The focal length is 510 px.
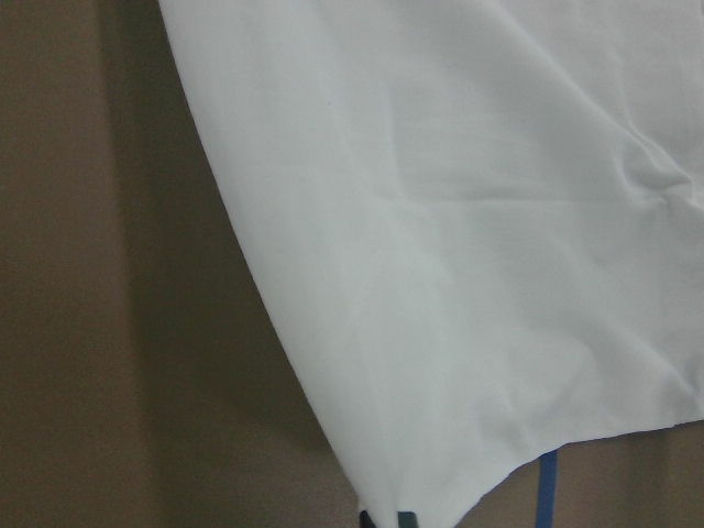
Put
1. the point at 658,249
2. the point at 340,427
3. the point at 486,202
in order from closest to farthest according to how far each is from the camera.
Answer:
the point at 340,427, the point at 486,202, the point at 658,249

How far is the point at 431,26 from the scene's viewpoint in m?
0.237

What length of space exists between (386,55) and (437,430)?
0.166 meters

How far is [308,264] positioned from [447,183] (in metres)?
0.087

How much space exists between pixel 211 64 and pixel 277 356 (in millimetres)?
113

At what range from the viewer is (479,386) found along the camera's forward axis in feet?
0.777

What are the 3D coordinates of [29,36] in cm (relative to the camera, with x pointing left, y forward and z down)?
(11.4, 18.0, -8.2)

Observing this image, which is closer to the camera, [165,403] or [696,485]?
[165,403]

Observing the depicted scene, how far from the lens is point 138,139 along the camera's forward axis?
0.191 metres

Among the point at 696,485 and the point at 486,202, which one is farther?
the point at 696,485

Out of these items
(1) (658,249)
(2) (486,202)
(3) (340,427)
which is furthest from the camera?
(1) (658,249)

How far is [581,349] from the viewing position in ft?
0.868

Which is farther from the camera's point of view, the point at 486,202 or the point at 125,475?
the point at 486,202

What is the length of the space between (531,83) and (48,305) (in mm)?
235

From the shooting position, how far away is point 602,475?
0.879 feet

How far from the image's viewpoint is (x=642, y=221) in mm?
281

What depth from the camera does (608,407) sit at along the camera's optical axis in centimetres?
27.0

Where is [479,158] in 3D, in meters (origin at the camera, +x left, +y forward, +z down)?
(-0.060, 0.245, -0.052)

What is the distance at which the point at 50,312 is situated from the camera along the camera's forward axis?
0.181 m

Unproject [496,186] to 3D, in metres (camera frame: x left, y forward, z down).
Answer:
(-0.070, 0.248, -0.039)

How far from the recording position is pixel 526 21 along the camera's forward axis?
254mm

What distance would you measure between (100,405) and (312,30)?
0.169 meters

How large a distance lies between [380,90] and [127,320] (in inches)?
5.63
